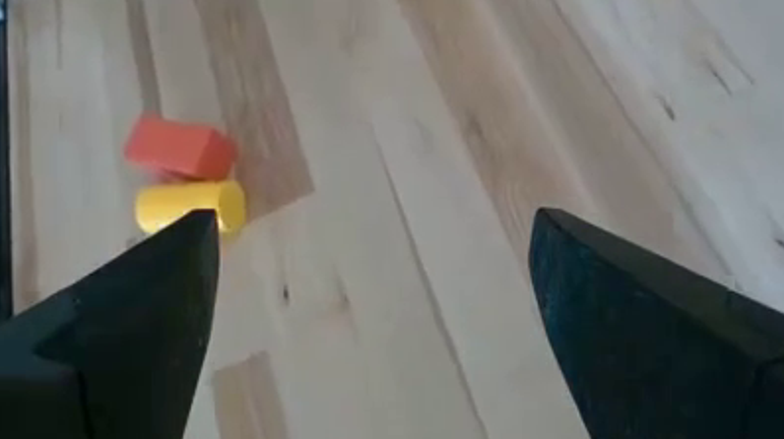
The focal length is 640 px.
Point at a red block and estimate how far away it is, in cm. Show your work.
Pixel: (180, 148)
Endpoints: (128, 139), (235, 158)
Apparent span = √((235 - 128)² + (158 - 139)²) = 109 px
True span ≈ 7.0 cm
Depth = focal length × true span / apparent span = 640 × 7.0 / 109 = 41.1 cm
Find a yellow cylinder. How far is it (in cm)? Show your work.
Pixel: (166, 201)
Endpoints: (136, 208), (244, 206)
Apparent span = √((244 - 136)² + (208 - 206)²) = 108 px
True span ≈ 6.7 cm
Depth = focal length × true span / apparent span = 640 × 6.7 / 108 = 39.7 cm
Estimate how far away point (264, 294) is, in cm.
35.7
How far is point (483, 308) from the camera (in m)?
0.30
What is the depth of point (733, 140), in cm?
28.6
